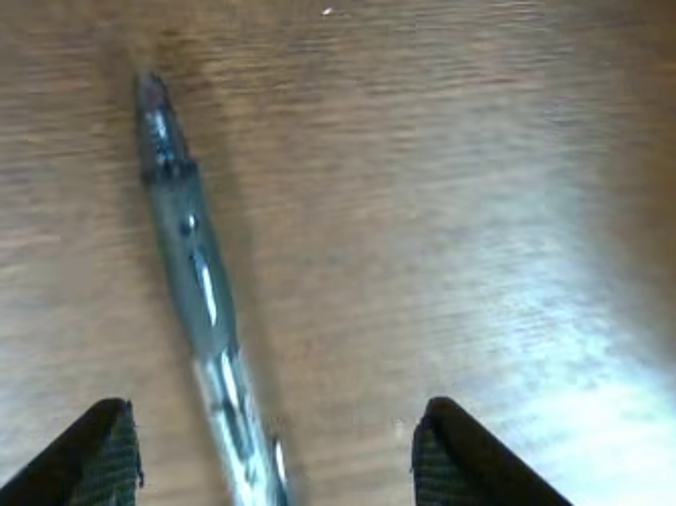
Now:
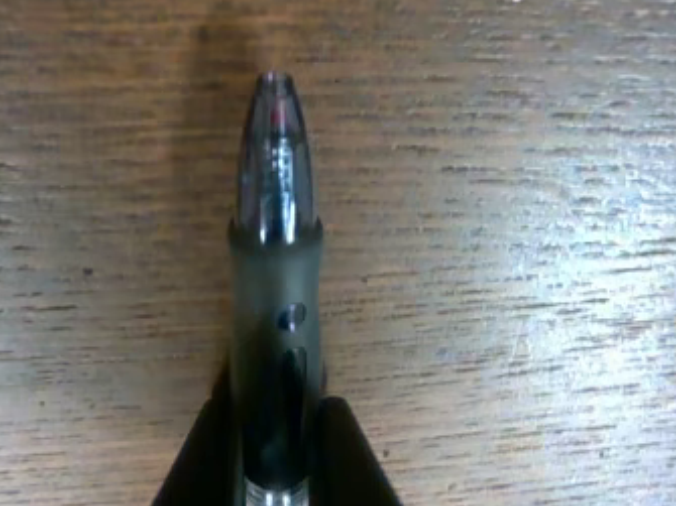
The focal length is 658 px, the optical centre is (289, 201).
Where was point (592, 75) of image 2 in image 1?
[387, 56]
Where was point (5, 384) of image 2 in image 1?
[26, 303]
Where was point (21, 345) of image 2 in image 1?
[37, 272]
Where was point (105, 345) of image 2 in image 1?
[94, 268]
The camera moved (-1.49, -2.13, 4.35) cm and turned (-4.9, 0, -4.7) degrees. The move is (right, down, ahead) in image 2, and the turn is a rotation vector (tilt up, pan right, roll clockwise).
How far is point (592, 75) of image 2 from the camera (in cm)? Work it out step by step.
Same point in image 1: (387, 56)
Lens distortion: small
With the camera's turn undone = (387, 56) rotated by (4.9, 0, 4.7) degrees = (403, 5)
Shift in x = 403 - 592 = -189 px
Pixels from centre = 403 - 289 = 114 px
Depth = (focal length * move right - pixels from centre * move ahead) / shift = (658 * (-1.49) - 114 * 4.35) / (-189) = (-980.42 - 495.9) / (-189) = -1476.32 / (-189) = 7.8 cm
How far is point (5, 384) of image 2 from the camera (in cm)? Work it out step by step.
Same point in image 1: (26, 303)
Lens distortion: small
With the camera's turn undone = (26, 303) rotated by (4.9, 0, 4.7) degrees = (23, 224)
Shift in y = 224 - 384 = -160 px
Pixels from centre = 224 - 201 = 23 px
Depth = (focal length * move down - pixels from centre * move ahead) / shift = (658 * (-2.13) - 23 * 4.35) / (-160) = (-1401.54 - 100.05) / (-160) = -1501.59 / (-160) = 9.4 cm
